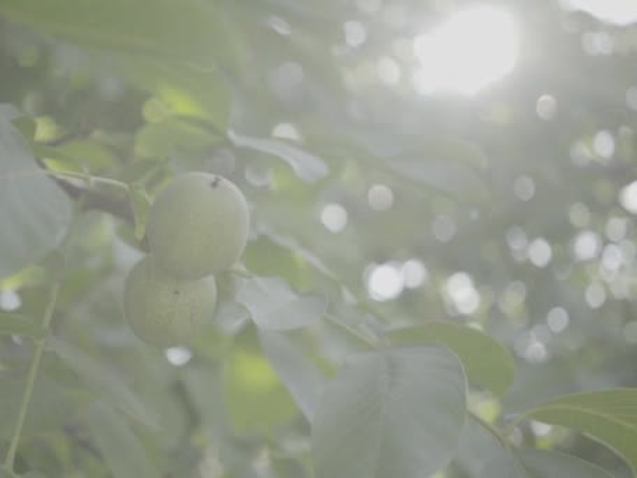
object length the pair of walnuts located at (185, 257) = 3 inches
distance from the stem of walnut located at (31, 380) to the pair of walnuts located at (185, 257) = 4 inches
